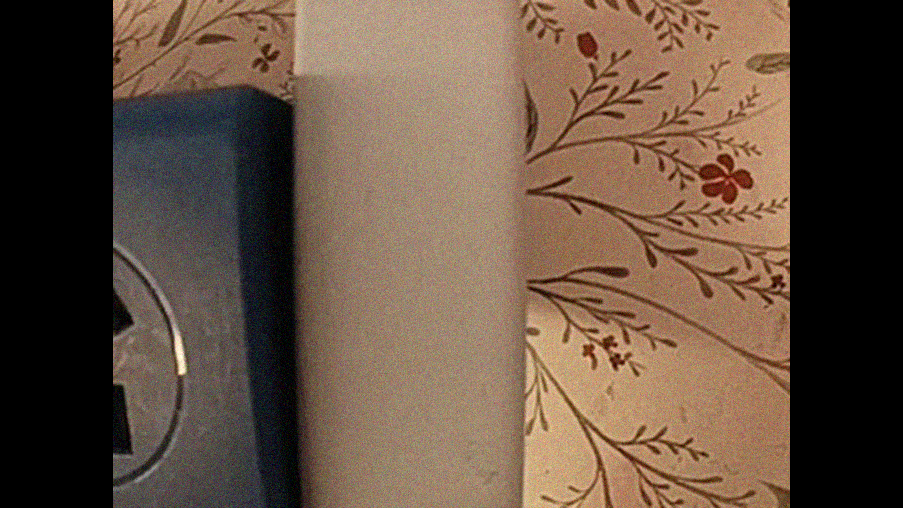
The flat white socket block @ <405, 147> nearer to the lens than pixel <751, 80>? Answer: yep
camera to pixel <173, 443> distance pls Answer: 2.6 in
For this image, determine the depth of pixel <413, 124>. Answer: 2.8 in
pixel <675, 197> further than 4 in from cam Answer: yep
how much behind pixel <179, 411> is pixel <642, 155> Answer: 4.8 in
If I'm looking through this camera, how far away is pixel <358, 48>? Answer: 2.8 in
